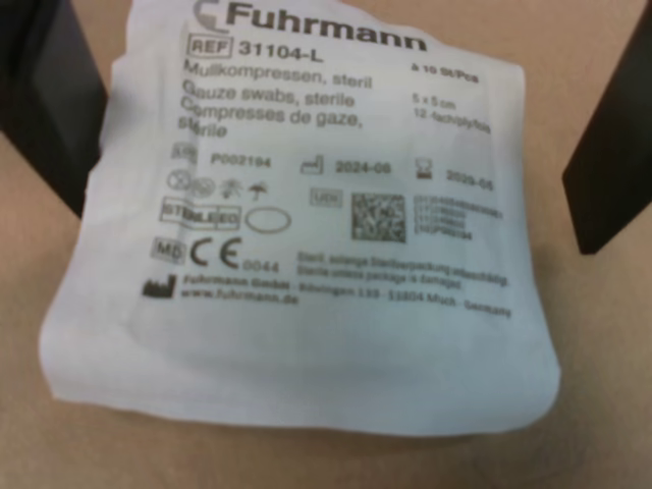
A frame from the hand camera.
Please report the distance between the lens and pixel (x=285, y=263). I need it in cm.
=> 8.8 cm
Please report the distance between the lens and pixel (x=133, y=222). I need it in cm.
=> 8.9 cm
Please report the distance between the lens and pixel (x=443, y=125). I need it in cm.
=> 10.4 cm
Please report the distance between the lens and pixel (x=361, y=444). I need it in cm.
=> 10.9 cm
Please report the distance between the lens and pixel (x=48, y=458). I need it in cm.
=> 10.2 cm
